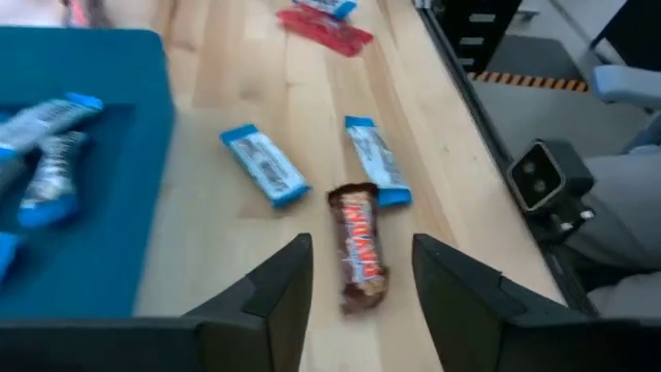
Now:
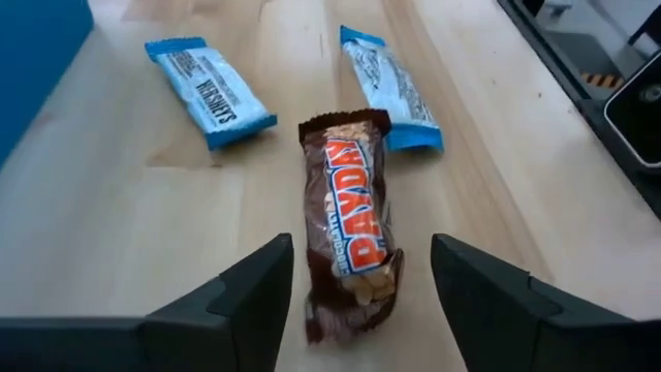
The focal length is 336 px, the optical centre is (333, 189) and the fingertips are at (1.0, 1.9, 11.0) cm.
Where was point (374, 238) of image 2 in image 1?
[374, 262]
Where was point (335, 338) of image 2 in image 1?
[354, 312]
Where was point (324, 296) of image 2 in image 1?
[349, 292]
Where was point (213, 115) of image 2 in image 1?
[272, 185]
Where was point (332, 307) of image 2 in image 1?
[353, 297]
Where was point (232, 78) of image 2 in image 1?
[280, 157]
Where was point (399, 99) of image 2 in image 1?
[384, 170]
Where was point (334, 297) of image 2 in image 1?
[354, 292]
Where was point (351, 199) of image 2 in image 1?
[362, 242]
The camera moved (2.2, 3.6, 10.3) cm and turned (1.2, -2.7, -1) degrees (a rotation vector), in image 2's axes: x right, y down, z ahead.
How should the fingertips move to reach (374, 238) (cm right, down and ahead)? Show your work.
Same point in image 1: (374, 262)
Lens distortion: small
With the camera's turn undone = (374, 262) rotated by (-1.2, 2.7, 1) degrees = (389, 271)
Disparity in y = 271 - 238 = 33 px
Pixels from centre = 271 - 189 = 82 px
Depth = (focal length * move down - pixels from centre * move ahead) / disparity = (336 * 3.6 - 82 * 10.3) / 33 = (1209.6 - 844.6) / 33 = 365 / 33 = 11.1 cm
Right of the camera = (x - centre x) * depth / focal length = (374 - 333) * 11.1 / 336 = 1.4 cm
Down from the camera = (y - centre y) * depth / focal length = (238 - 189) * 11.1 / 336 = 1.6 cm
From the fingertips = (right, down, depth) - fingertips = (1.4, 1.6, 11.1) - (1.0, 1.9, 11.0) = (0.4, -0.3, 0.1) cm
Would closing now pinch that exact spot? yes
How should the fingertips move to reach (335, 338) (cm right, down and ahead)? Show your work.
Same point in image 1: (354, 312)
Lens distortion: small
With the camera's turn undone = (354, 312) rotated by (-1.2, 2.7, 1) degrees = (368, 321)
Disparity in x = 368 - 335 = 33 px
Pixels from centre = 368 - 333 = 35 px
Depth = (focal length * move right - pixels from centre * move ahead) / disparity = (336 * 2.2 - 35 * 10.3) / 33 = (739.2 - 360.5) / 33 = 378.7 / 33 = 11.5 cm
Right of the camera = (x - centre x) * depth / focal length = (335 - 333) * 11.5 / 336 = 0.1 cm
Down from the camera = (y - centre y) * depth / focal length = (338 - 189) * 11.5 / 336 = 5.1 cm
From the fingertips = (right, down, depth) - fingertips = (0.1, 5.1, 11.5) - (1.0, 1.9, 11.0) = (-0.9, 3.2, 0.5) cm
Would closing now pinch that exact spot? no
